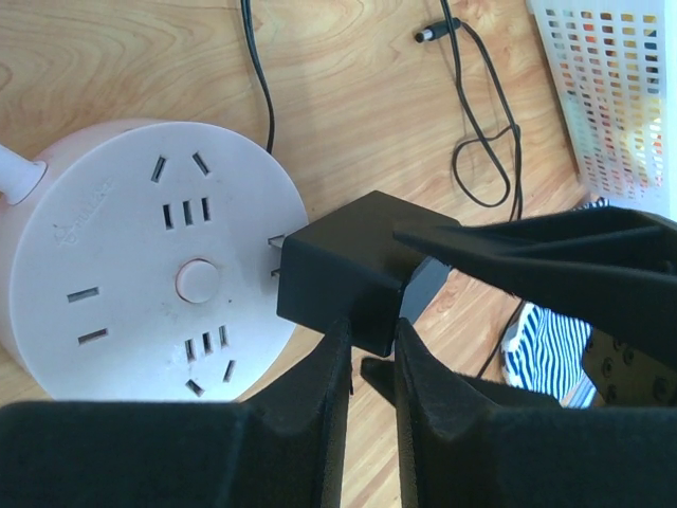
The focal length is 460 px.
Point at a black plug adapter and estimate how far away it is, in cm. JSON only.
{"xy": [357, 277], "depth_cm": 14.4}
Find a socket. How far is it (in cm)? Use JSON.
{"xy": [129, 258], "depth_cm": 12.8}
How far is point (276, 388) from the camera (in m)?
0.083
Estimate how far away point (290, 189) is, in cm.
16.5
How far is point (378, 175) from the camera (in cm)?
25.2
